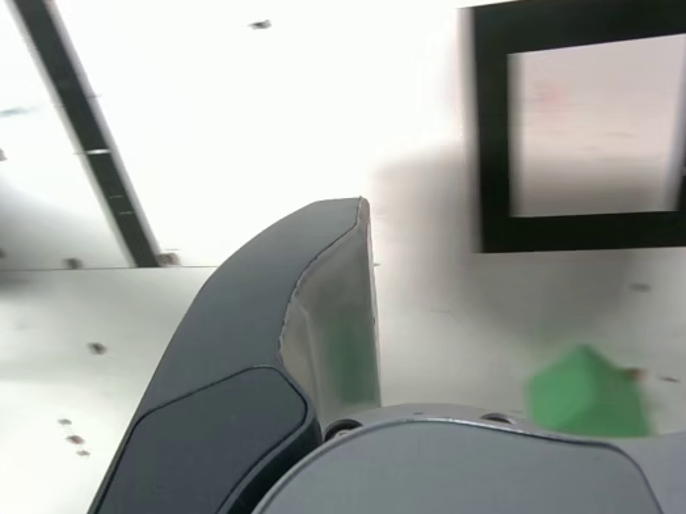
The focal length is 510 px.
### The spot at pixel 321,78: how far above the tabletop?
0.0 cm.

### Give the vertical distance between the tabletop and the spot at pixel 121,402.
0.0 cm.

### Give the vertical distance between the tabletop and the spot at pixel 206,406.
16.6 cm.

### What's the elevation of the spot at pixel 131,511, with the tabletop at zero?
18.1 cm.

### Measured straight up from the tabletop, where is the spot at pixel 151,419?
16.9 cm.

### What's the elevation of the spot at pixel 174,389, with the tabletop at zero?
16.4 cm.

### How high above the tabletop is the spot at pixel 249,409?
16.6 cm.

